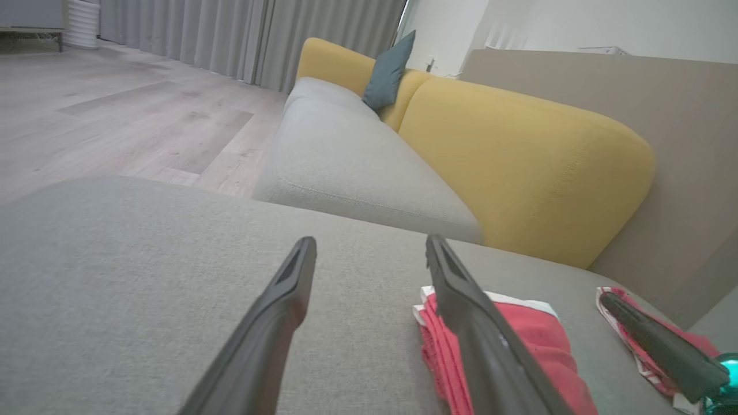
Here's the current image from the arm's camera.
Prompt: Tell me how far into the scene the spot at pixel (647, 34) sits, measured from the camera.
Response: 1001 millimeters

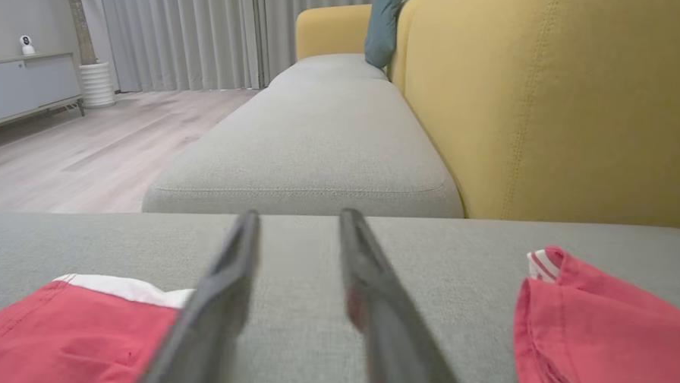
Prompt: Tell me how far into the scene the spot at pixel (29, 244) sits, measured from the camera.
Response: 378 millimeters

